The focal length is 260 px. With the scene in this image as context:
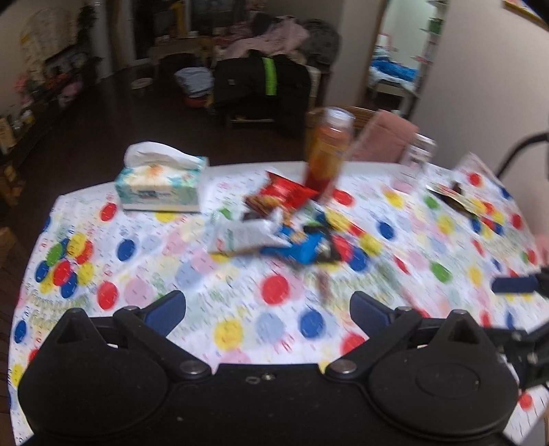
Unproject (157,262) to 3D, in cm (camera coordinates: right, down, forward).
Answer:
(-17.9, 4.6, 38.0)

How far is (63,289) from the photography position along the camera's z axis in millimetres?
322

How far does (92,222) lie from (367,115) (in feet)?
2.824

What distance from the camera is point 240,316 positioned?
341 millimetres

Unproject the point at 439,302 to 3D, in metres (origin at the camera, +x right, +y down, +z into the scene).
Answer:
(0.299, 0.121, 0.367)

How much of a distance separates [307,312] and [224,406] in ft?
1.058

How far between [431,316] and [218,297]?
0.342 metres

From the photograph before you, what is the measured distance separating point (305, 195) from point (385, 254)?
0.173 metres

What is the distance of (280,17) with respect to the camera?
193.2 centimetres

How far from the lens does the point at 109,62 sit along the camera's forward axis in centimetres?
294.9

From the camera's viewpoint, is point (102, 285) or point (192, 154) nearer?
point (102, 285)

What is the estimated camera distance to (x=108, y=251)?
0.380 m

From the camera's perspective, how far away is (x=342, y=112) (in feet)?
1.208

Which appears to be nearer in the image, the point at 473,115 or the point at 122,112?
the point at 473,115

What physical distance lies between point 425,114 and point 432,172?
0.544m

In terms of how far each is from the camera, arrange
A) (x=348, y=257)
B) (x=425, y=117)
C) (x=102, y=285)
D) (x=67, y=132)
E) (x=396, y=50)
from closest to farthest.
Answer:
(x=102, y=285), (x=348, y=257), (x=425, y=117), (x=67, y=132), (x=396, y=50)

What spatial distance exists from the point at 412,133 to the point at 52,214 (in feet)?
3.490

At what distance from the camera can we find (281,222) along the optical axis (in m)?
0.426

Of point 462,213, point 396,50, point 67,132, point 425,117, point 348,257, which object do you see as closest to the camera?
point 348,257

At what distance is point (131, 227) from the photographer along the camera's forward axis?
417 mm

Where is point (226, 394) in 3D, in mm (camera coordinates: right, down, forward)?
(-10, 37, 50)

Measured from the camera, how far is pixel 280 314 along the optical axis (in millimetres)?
348

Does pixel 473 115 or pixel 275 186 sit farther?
pixel 473 115
